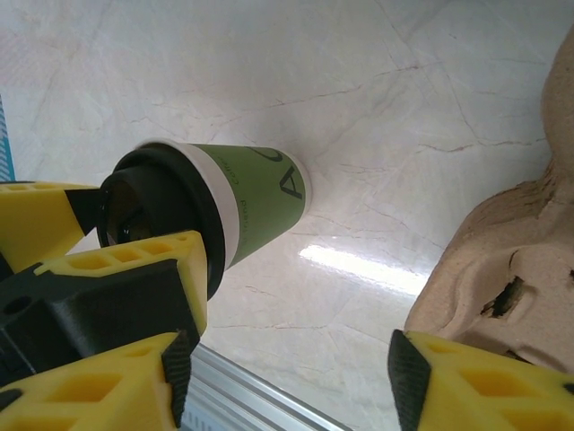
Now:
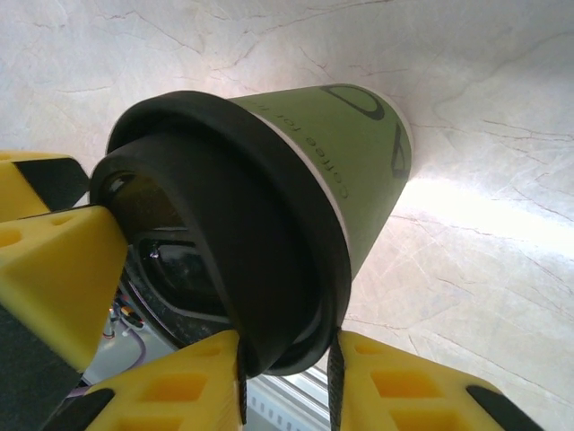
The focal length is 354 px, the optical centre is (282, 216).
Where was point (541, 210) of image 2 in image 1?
[380, 215]
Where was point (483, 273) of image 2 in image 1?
[362, 267]
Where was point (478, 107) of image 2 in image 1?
[336, 157]
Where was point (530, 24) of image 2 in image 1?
[349, 112]
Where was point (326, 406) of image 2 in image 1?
[281, 428]
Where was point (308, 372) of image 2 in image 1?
[264, 392]
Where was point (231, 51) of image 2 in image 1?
[203, 137]
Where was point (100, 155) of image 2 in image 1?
hidden
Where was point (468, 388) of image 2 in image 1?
on the gripper
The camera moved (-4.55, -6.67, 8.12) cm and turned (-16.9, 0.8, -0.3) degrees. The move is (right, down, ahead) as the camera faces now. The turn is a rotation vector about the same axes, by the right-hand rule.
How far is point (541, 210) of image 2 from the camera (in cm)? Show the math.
Same point in image 1: (380, 215)
Lens distortion: small
With the camera's turn undone = (380, 215) rotated by (16.9, -0.8, 0.3) degrees = (379, 108)
Shift in x = 379 - 541 = -162 px
Pixels from centre = 379 - 282 = 97 px
Depth = (focal length * move right - pixels from centre * move ahead) / shift = (354 * (-4.55) - 97 * 8.12) / (-162) = (-1610.7 - 787.64) / (-162) = -2398.34 / (-162) = 14.8 cm
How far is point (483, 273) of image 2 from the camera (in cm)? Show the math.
Same point in image 1: (362, 267)
Lens distortion: small
With the camera's turn undone = (362, 267) rotated by (16.9, -0.8, 0.3) degrees = (357, 162)
Shift in x = 357 - 483 = -126 px
Pixels from centre = 357 - 282 = 75 px
Depth = (focal length * move right - pixels from centre * move ahead) / shift = (354 * (-4.55) - 75 * 8.12) / (-126) = (-1610.7 - 609) / (-126) = -2219.7 / (-126) = 17.6 cm
